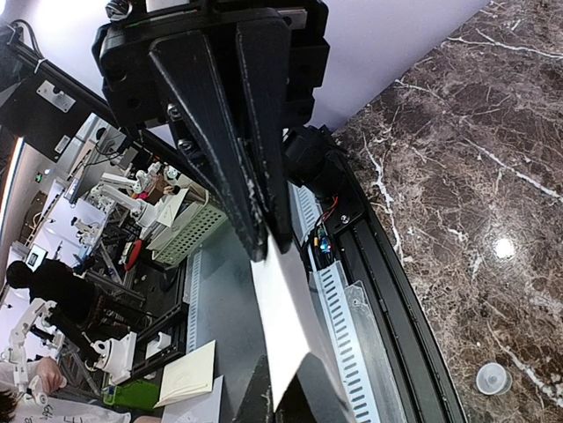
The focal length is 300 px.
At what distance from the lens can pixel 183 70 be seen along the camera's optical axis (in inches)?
3.45

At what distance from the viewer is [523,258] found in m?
0.240

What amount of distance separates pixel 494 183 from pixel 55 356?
3013 millimetres

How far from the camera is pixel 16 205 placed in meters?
4.006

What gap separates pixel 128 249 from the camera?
270.8 centimetres

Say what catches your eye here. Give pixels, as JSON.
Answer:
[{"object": "letter", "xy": [283, 326]}]

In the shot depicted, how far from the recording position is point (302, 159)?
444 millimetres

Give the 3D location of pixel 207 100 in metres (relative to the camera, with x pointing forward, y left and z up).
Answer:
(0.088, 0.021, 0.035)

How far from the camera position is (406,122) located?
1.584 feet

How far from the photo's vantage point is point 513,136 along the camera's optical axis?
308 mm

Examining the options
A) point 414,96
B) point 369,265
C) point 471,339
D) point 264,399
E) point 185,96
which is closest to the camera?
point 264,399

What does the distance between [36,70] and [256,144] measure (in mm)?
696

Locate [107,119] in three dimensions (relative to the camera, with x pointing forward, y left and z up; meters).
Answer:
(0.588, 0.372, 0.207)

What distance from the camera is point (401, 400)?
0.859ft

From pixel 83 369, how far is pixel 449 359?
303.3 centimetres

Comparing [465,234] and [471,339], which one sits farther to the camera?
[465,234]

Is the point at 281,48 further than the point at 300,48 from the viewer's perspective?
No

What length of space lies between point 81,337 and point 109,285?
2.549 meters
